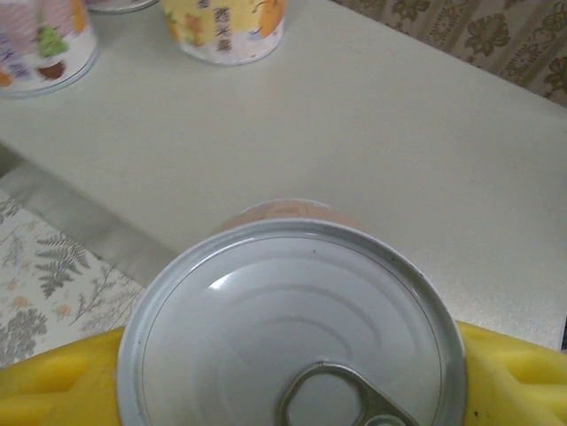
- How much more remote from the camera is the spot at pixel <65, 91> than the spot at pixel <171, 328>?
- Roughly 11.9 centimeters
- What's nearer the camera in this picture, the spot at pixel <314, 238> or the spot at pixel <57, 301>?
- The spot at pixel <314, 238>
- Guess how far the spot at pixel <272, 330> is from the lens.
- Roughly 7.0 centimeters
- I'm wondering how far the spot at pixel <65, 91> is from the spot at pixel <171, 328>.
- Roughly 17.9 centimeters
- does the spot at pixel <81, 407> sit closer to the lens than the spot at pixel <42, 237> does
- Yes
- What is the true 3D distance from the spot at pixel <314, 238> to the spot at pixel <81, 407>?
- Roughly 5.5 centimeters
